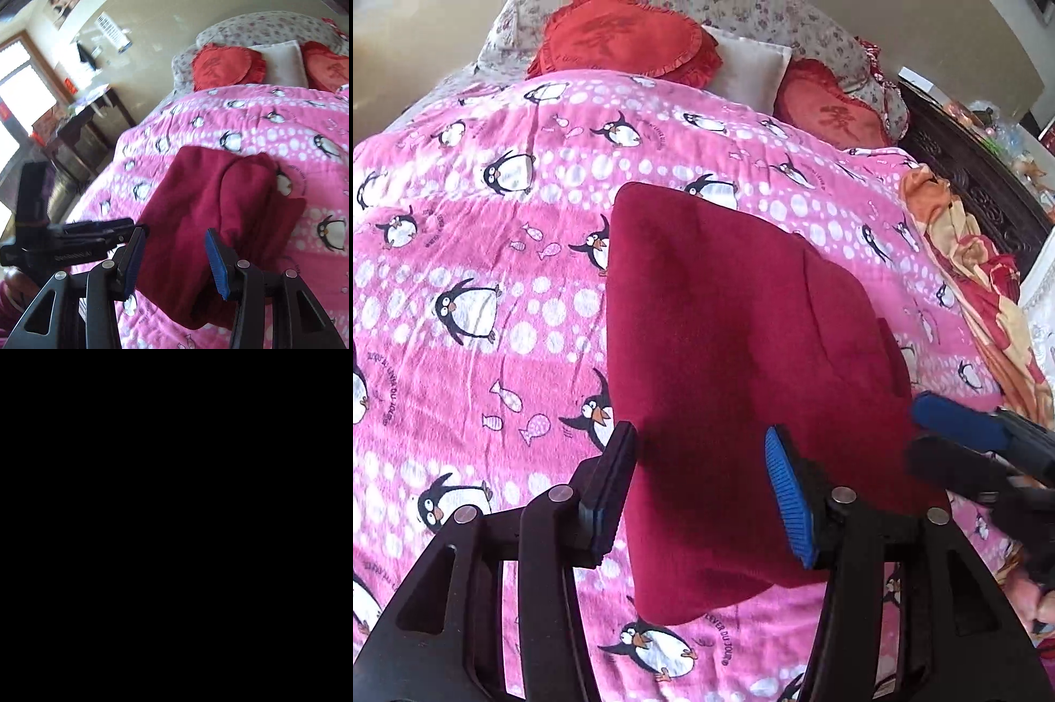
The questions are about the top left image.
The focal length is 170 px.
Query: The dark side table near (73, 128) is how far from the camera?
Result: I'd say 1321 mm.
Query: Check: the spot at pixel (227, 104) nearer than 240 mm to camera? Reply YES or NO.
Result: NO
Query: closer one? the spot at pixel (198, 261) / the spot at pixel (126, 321)
Result: It's the spot at pixel (198, 261).
Query: Determine whether the spot at pixel (240, 190) is positioned farther from the camera than the spot at pixel (301, 110). Reply YES or NO.
Result: NO
Query: Guess how far the spot at pixel (302, 116) is from the lens.
Result: That's 236 mm.
Query: From the camera's point of view, is the spot at pixel (139, 77) more than 3000 mm away? Reply YES or NO.
Result: NO
